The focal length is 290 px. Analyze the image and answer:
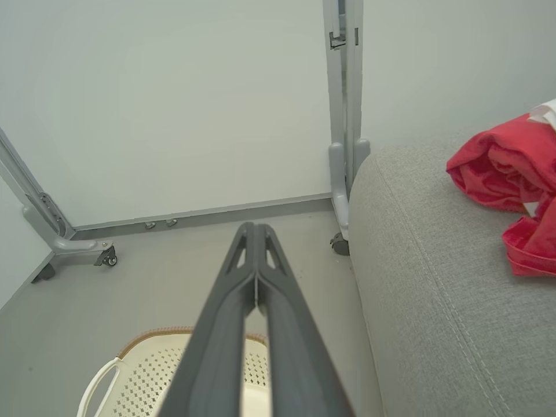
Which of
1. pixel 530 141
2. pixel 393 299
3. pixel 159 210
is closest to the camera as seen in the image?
pixel 530 141

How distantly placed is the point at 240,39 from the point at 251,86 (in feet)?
0.35

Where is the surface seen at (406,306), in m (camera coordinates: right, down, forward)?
(0.140, 0.107, 0.316)

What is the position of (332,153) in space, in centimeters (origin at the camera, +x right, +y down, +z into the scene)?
(15.2, -15.6, 84.3)

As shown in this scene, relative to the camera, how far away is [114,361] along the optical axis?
44.3cm

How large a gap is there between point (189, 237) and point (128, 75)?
53.1 cm

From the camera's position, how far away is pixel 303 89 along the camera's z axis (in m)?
0.76

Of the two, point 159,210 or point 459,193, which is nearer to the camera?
point 459,193

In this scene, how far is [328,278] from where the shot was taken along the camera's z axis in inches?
29.50

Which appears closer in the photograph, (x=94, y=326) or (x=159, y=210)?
(x=94, y=326)

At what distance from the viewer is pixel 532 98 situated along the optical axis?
76.4 cm

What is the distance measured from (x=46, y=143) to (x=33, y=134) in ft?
0.14

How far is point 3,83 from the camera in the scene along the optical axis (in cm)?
72.7

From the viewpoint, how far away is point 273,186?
3.000 feet

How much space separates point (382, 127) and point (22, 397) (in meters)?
1.14

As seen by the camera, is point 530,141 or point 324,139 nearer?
point 530,141

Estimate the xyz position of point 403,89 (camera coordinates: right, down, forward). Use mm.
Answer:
(310, -296, 758)

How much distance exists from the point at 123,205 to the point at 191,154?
1.137 ft

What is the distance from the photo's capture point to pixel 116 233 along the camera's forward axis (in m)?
1.06

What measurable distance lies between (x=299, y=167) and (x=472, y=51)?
48.3 centimetres

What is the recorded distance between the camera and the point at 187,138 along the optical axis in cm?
82.7

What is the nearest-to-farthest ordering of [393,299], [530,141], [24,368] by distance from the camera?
[530,141]
[393,299]
[24,368]

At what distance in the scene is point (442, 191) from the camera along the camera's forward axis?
378mm
